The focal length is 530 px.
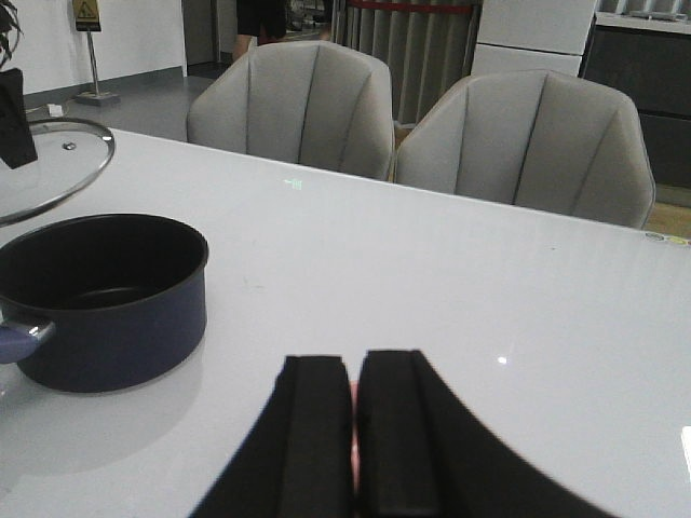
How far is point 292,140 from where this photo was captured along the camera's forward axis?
1.18 meters

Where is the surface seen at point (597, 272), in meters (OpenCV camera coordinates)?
(0.300, 0.030, 0.644)

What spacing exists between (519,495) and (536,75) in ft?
3.57

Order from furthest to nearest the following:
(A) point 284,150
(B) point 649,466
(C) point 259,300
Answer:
(A) point 284,150, (C) point 259,300, (B) point 649,466

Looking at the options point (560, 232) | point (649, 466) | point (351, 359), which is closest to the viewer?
point (649, 466)

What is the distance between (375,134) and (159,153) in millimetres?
404

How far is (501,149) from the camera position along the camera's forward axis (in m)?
1.04

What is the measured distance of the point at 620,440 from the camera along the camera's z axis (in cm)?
41.0

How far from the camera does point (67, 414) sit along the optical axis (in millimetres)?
400

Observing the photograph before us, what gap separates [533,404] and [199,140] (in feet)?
2.99

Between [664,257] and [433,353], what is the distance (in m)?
0.39

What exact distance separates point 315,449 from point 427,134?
3.228 ft

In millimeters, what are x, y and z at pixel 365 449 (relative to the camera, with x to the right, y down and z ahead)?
(3, 34, 90)

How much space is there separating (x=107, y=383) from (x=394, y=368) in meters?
0.38

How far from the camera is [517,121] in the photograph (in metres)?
1.03

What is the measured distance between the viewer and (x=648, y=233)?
74.5 cm

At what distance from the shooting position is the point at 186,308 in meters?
0.43

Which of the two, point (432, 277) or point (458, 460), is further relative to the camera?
point (432, 277)

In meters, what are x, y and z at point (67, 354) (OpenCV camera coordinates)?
(-0.208, 0.078, 0.393)

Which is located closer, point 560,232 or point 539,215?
point 560,232

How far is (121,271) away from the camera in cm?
53.6

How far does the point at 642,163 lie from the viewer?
34.48 inches

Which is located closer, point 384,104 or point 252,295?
point 252,295
